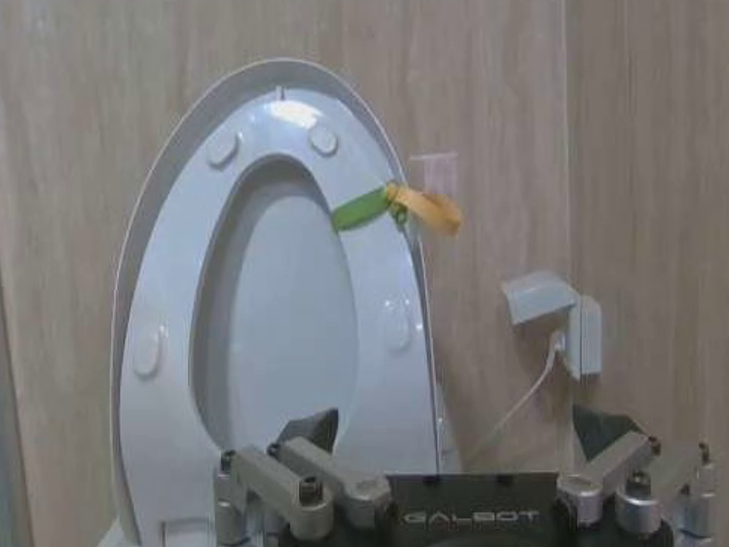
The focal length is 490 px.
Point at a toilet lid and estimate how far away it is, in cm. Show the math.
Pixel: (259, 319)
Edges: (115, 315), (424, 292)
Apparent size = sqrt((424 - 115)^2 + (315 - 292)^2) = 310 px
Actual size: about 36.4 cm
Depth = focal length * actual size / apparent size = 490 * 36.4 / 310 = 57.5 cm
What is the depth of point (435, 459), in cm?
57.2
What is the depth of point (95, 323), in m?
0.89
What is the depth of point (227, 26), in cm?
85.8
